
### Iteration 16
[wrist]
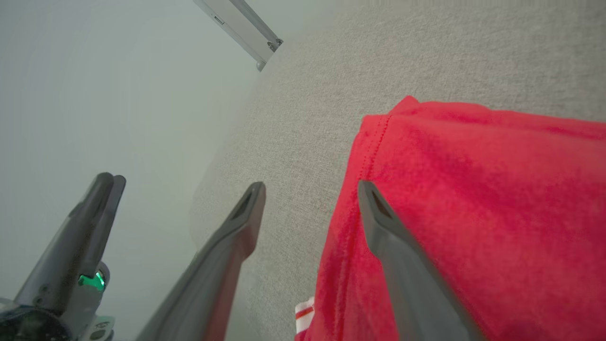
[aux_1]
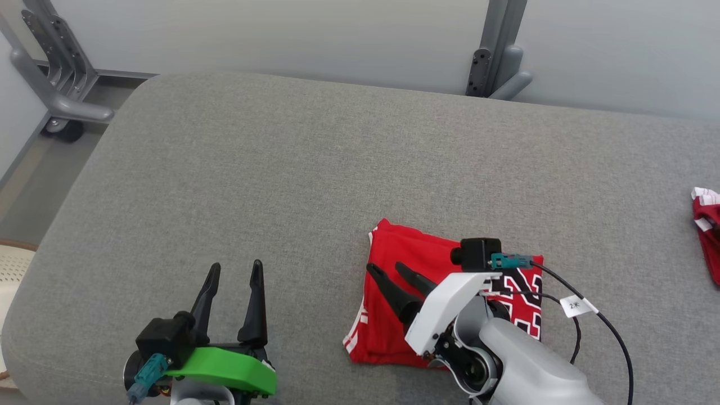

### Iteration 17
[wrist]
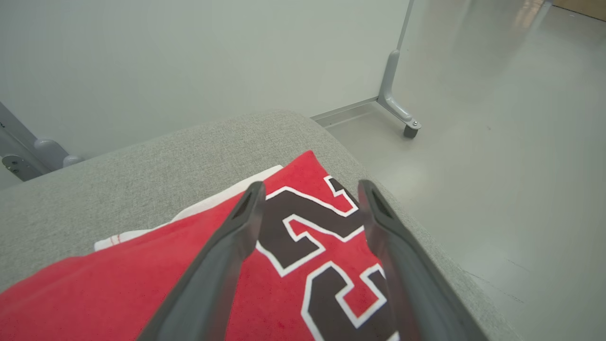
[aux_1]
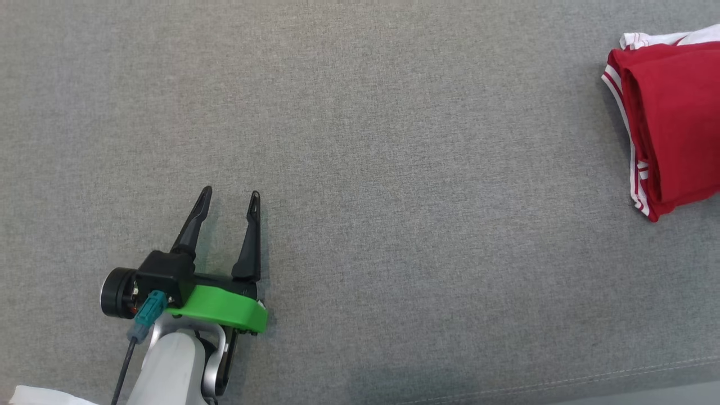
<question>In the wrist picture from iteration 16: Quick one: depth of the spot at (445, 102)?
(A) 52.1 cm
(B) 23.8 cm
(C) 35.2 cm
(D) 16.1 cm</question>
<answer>(D)</answer>
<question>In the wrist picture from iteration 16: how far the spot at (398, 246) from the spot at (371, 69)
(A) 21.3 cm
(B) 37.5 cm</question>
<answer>(A)</answer>
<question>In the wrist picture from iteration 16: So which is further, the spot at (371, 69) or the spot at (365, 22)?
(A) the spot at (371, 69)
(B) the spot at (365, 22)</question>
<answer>(B)</answer>
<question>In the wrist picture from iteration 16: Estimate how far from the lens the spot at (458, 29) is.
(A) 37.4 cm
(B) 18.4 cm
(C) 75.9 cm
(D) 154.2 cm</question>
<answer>(B)</answer>
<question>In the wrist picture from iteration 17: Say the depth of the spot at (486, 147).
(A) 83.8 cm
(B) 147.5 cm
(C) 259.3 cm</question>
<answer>(A)</answer>
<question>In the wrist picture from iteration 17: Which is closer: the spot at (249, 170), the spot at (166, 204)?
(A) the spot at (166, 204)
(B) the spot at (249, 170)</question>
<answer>(A)</answer>
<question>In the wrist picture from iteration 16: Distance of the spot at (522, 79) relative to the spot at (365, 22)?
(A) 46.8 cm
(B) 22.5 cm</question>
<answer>(B)</answer>
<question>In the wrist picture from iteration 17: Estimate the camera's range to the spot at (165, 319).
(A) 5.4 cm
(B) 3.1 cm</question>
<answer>(A)</answer>
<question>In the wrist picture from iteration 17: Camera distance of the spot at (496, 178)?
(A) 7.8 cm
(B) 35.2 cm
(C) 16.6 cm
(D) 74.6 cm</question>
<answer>(D)</answer>
